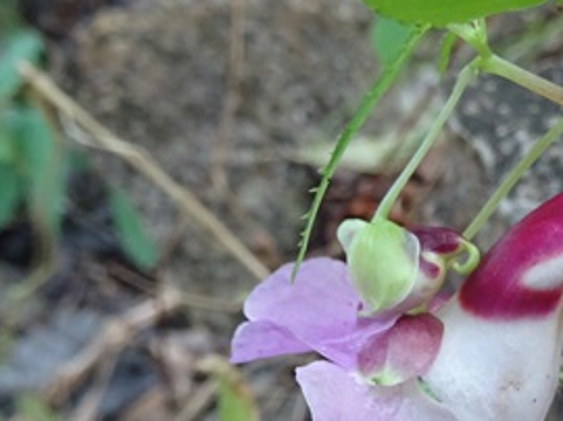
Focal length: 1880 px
Can you estimate how far the green leaf seen at (351,134) is from the purple and white flower seen at (432,376) (inches)?
0.9 inches
What depth does the camera see the purple and white flower at?
A. 34.9 inches B. 6.4 inches C. 11.3 inches D. 19.8 inches
B.
From this vantage point, how far off is the green leaf seen at (351,134)?
A. 6.2 inches B. 28.5 inches C. 2.9 inches D. 13.3 inches
A.
